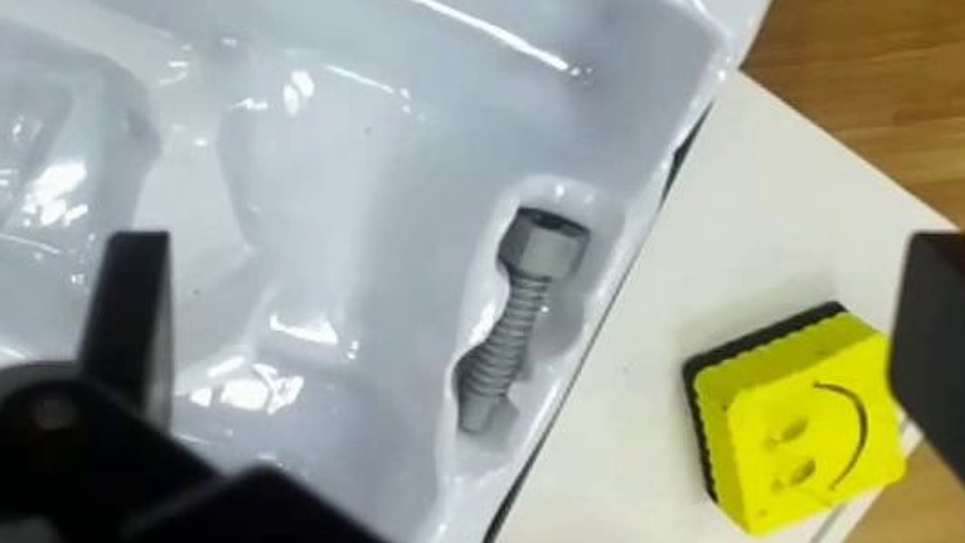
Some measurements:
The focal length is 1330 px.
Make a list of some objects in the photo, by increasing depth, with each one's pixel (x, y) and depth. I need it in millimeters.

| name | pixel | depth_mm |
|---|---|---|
| gray plastic nut | [537, 244] | 289 |
| gray plastic screw | [538, 249] | 289 |
| yellow smiley sponge | [798, 416] | 373 |

